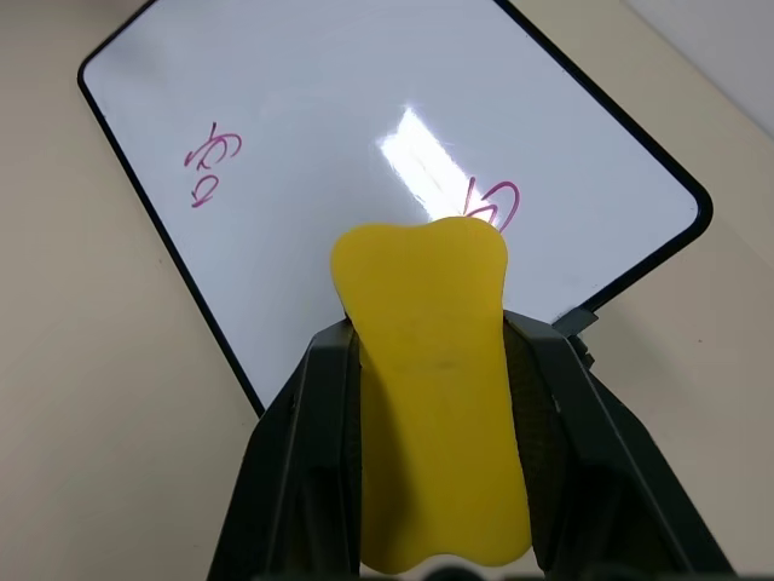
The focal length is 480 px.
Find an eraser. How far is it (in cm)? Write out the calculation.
Position in the image: (428, 362)
Edges: (415, 225), (444, 553)
Apparent size = sqrt((444 - 415)^2 + (553 - 225)^2) = 329 px
Physical size: about 6.1 cm
Depth = focal length * physical size / apparent size = 480 * 6.1 / 329 = 8.9 cm
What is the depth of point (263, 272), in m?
0.221
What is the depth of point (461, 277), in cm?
9.4
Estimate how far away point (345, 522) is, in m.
0.064
